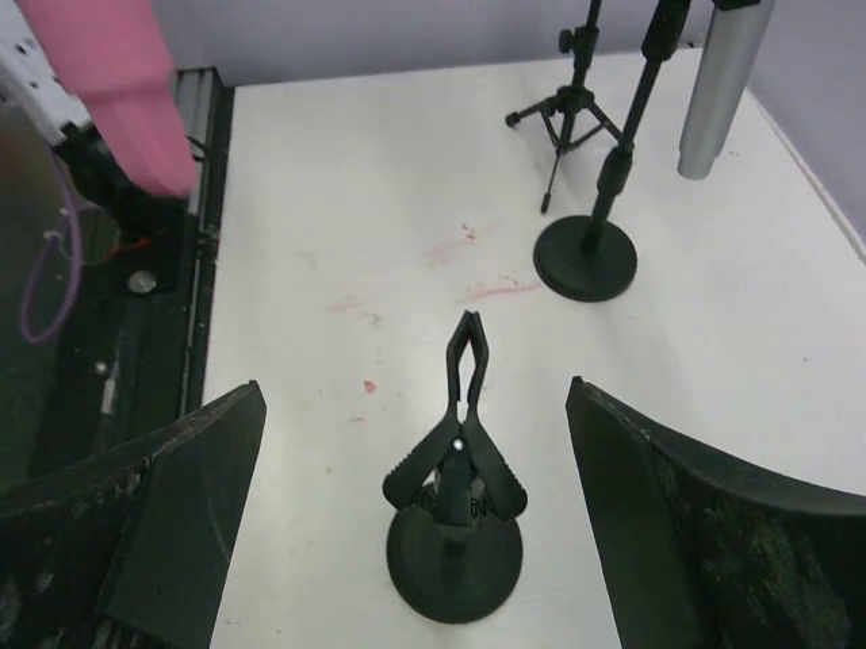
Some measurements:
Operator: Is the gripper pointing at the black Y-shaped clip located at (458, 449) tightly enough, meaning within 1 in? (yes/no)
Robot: no
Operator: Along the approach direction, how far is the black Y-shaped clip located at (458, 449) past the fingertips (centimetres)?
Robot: 0.9
